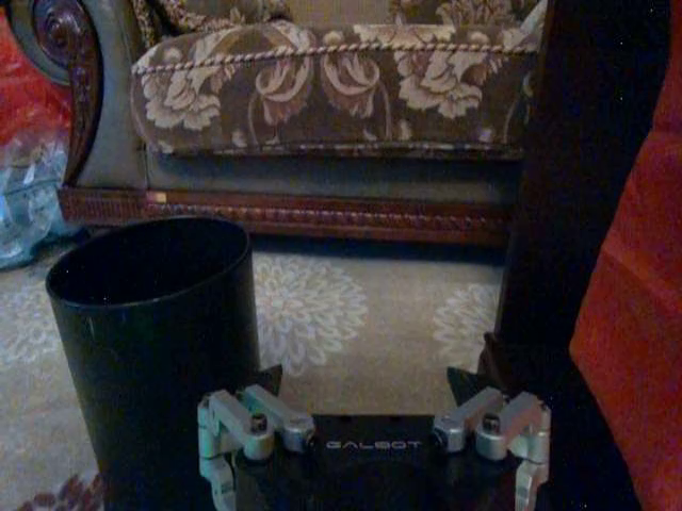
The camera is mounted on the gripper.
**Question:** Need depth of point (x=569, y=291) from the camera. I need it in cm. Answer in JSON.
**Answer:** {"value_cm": 57.2}

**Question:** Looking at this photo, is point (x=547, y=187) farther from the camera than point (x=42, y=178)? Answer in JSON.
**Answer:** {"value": false}

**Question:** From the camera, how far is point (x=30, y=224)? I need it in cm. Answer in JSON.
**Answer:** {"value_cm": 96.9}

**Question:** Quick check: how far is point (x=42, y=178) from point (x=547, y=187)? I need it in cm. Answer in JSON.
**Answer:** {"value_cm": 128.8}

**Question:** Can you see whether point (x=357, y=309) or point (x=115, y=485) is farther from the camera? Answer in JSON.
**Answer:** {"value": "point (x=357, y=309)"}

